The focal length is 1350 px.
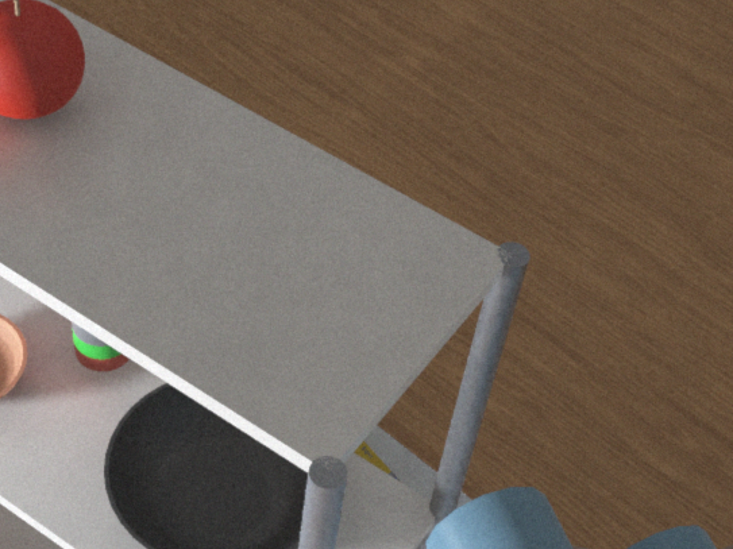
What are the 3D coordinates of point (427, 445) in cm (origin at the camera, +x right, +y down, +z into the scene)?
(10.4, 29.3, 231.3)

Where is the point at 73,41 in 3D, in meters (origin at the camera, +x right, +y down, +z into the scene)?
(-0.160, -0.127, 0.737)

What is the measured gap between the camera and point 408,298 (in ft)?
2.31

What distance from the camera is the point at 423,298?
704 millimetres

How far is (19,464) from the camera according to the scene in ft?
3.00

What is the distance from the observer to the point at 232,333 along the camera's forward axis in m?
0.68

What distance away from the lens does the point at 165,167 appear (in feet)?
2.45

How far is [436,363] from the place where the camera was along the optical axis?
2431mm

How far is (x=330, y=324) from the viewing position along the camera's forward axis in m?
0.69

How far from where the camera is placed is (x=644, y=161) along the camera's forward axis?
9.313 ft

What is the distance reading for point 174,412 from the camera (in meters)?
0.93

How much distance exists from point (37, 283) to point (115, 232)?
2.05 inches

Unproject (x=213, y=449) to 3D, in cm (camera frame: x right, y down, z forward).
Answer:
(-10.6, 12.2, 93.4)
